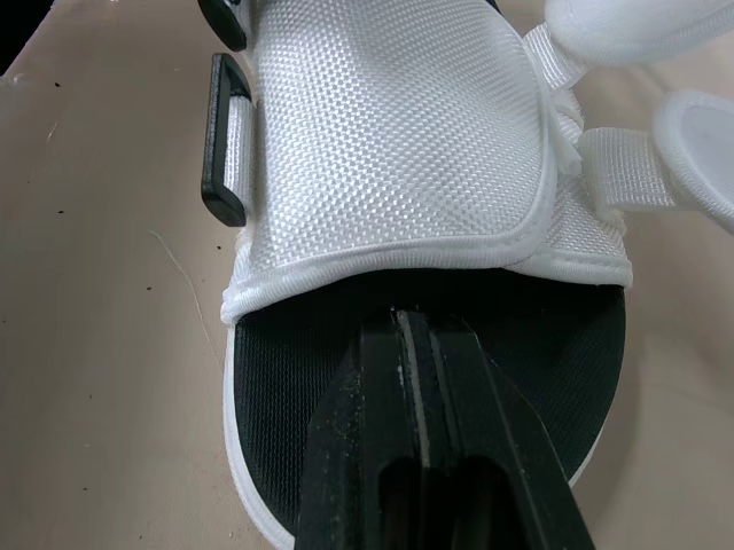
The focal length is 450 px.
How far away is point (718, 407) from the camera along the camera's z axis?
118 mm

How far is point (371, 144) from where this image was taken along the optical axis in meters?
0.086

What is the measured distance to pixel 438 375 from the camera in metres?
0.064

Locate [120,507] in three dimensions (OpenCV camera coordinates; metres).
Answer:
(-0.051, 0.049, 0.094)

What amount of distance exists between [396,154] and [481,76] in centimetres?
3.4

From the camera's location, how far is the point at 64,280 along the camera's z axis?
4.82 inches

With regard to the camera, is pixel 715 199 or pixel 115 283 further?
pixel 115 283

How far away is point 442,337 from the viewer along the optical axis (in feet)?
0.232

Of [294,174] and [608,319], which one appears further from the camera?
[608,319]

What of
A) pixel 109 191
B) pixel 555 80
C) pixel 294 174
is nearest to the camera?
pixel 294 174

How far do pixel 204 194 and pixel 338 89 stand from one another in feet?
0.113

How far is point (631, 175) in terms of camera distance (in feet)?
0.333

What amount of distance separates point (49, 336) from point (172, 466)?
0.048 meters

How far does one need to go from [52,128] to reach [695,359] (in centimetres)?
21.8

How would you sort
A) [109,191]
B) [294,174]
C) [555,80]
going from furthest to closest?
1. [109,191]
2. [555,80]
3. [294,174]

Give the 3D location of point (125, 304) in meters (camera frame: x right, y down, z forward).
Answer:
(-0.064, 0.007, 0.120)

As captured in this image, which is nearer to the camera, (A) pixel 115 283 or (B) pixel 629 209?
(B) pixel 629 209

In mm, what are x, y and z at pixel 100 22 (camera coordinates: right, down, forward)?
(-115, -111, 195)

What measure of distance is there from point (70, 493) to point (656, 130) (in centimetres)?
15.2

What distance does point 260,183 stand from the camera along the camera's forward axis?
9.3 cm

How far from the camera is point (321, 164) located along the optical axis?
87mm

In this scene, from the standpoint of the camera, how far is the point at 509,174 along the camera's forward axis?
9.2cm
